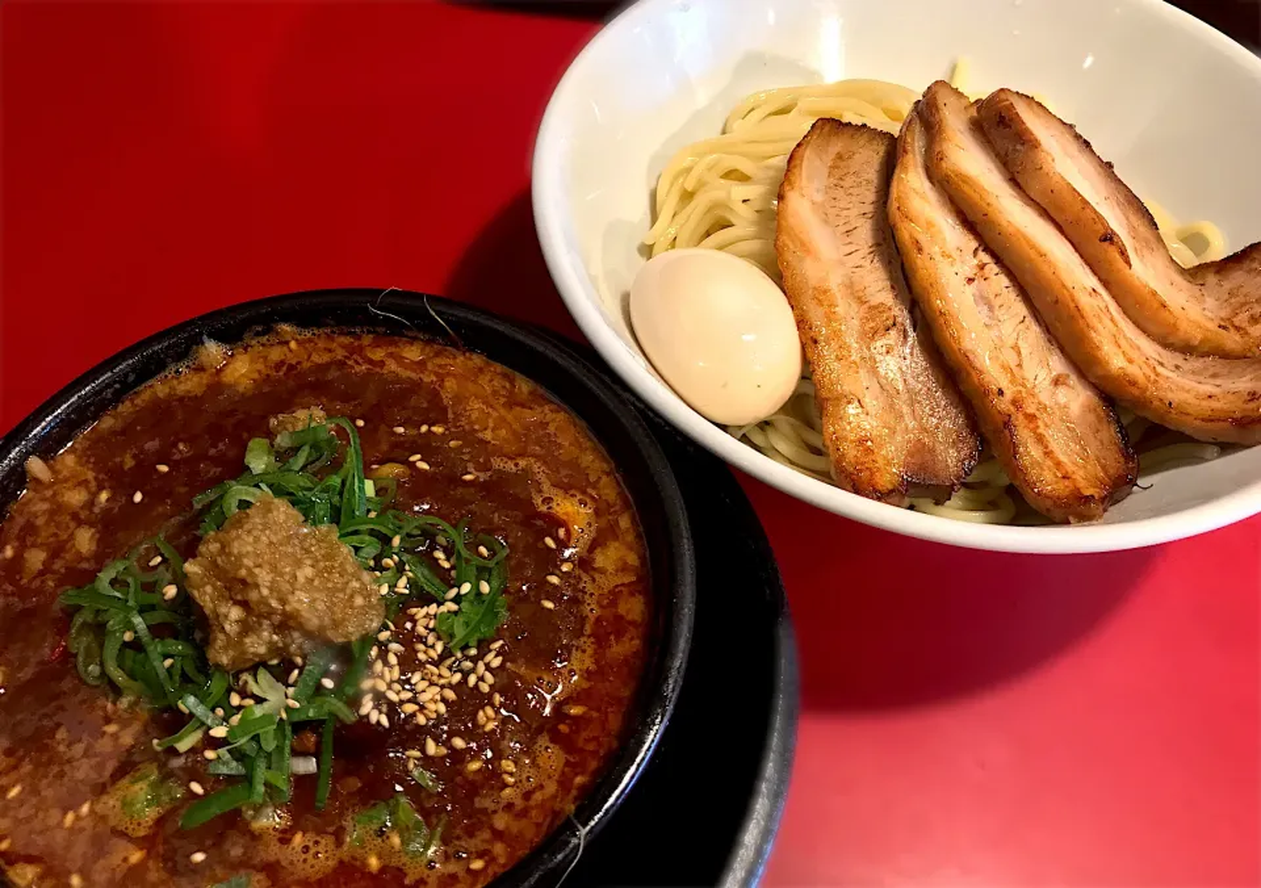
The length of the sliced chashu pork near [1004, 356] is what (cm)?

11.8 centimetres

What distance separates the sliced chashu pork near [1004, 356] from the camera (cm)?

32.6 centimetres

